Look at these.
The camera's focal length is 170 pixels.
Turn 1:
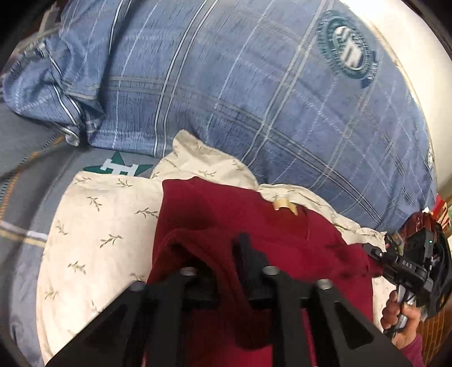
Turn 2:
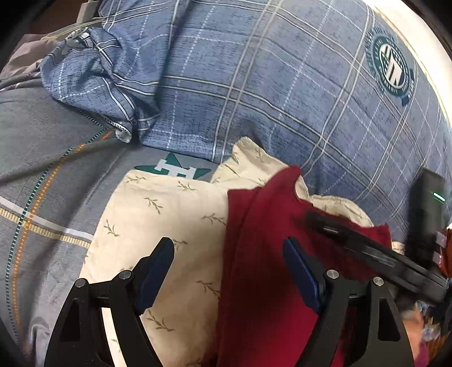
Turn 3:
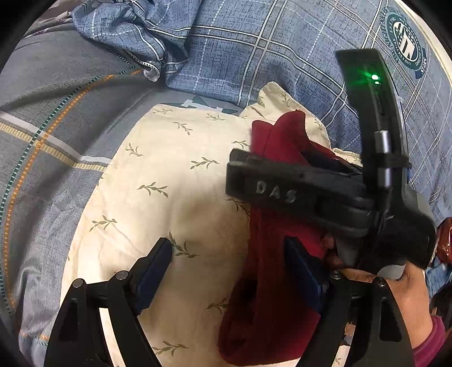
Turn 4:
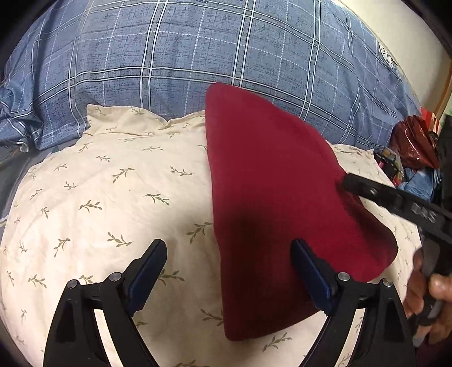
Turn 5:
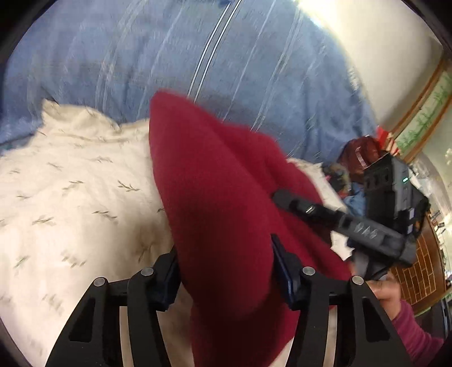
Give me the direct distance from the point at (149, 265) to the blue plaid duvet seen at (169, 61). Measured point to point, the point at (149, 265) and the blue plaid duvet seen at (169, 61) are 26.1 cm apart.
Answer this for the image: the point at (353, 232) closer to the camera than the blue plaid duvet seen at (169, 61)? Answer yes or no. Yes.
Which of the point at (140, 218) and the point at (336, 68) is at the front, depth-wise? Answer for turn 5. Between the point at (140, 218) and the point at (336, 68), the one closer to the camera is the point at (140, 218).
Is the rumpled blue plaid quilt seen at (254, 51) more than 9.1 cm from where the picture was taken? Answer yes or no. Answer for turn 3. Yes.
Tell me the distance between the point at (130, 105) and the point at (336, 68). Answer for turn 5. Taking depth into account, the point at (130, 105) and the point at (336, 68) are 51.3 cm apart.
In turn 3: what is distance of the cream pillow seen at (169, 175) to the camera From the lens, the cream pillow seen at (169, 175) is about 13.6 cm away.
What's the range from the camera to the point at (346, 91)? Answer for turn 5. The distance between the lens and the point at (346, 91) is 39.8 cm.
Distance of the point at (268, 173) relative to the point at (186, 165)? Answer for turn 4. Measured point to point, the point at (186, 165) and the point at (268, 173) are 9.9 cm apart.
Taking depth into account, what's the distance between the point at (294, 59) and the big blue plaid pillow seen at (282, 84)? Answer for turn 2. A straight line from the point at (294, 59) to the big blue plaid pillow seen at (282, 84) would be 4.4 cm long.
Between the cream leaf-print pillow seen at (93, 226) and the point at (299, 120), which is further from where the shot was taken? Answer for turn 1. Between the point at (299, 120) and the cream leaf-print pillow seen at (93, 226), the more distant from the lens is the point at (299, 120).
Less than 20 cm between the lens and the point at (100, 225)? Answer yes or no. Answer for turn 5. Yes.
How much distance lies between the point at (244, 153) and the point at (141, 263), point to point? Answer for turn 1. The estimated distance from the point at (141, 263) to the point at (244, 153) is 19.9 cm.
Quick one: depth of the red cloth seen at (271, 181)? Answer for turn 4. The red cloth seen at (271, 181) sits 13.6 cm from the camera.
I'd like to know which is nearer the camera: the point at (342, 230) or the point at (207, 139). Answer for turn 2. Between the point at (342, 230) and the point at (207, 139), the one that comes first in depth is the point at (342, 230).
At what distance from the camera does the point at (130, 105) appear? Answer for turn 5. The camera is separated from the point at (130, 105) by 20.2 cm.
